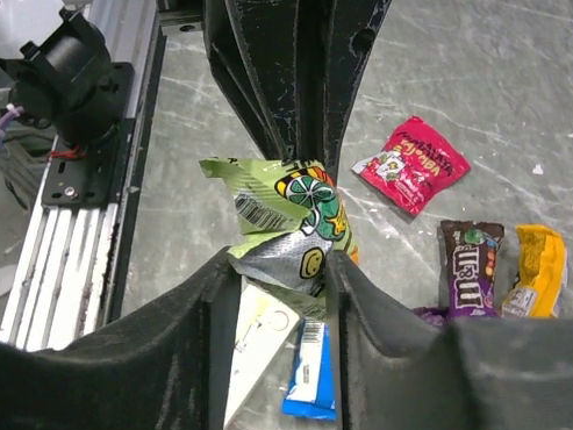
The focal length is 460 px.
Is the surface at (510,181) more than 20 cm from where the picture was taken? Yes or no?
Yes.
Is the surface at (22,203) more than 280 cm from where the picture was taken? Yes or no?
No.
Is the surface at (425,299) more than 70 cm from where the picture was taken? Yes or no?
No.
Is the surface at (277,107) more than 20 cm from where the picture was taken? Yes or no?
No.
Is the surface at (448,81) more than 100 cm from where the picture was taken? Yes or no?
No.
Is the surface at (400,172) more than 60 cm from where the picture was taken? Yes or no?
No.
